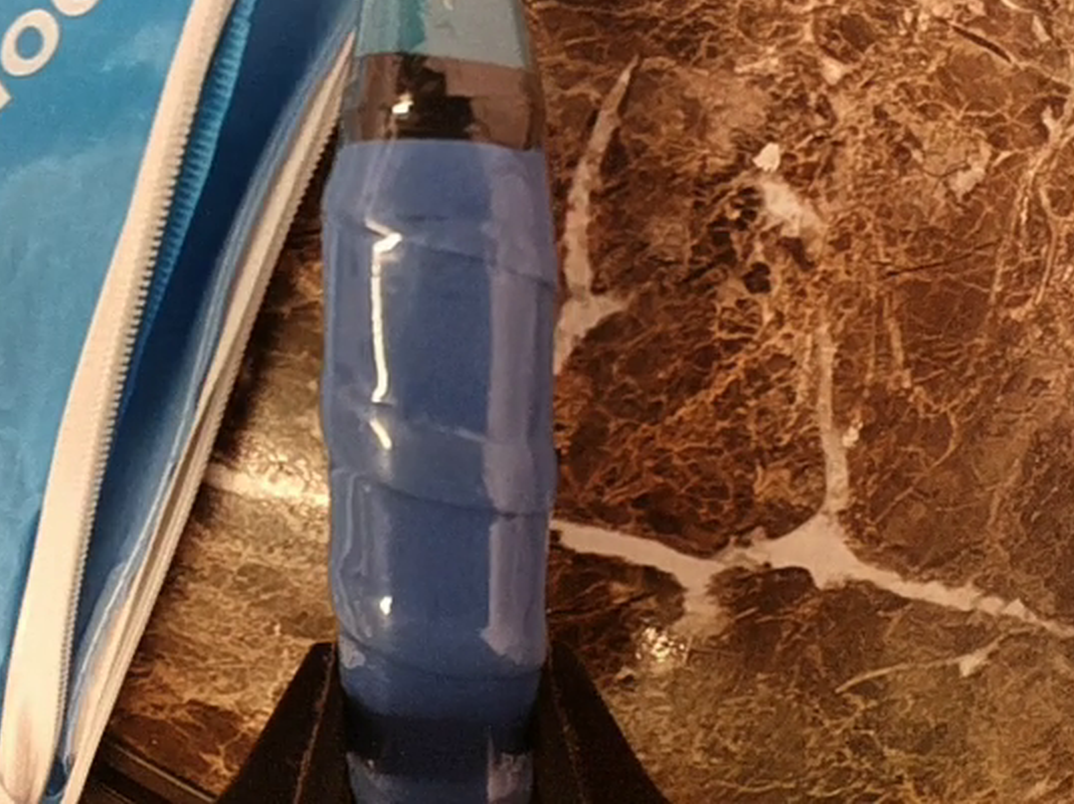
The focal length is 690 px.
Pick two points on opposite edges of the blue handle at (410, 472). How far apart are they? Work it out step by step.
Actual size ≈ 2.5 cm
Edge pixels: (332, 472), (556, 472)
Size in pixels = 556 - 332 = 224 px
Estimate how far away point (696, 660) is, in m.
0.118
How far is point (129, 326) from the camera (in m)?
0.126
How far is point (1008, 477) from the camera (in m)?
0.110
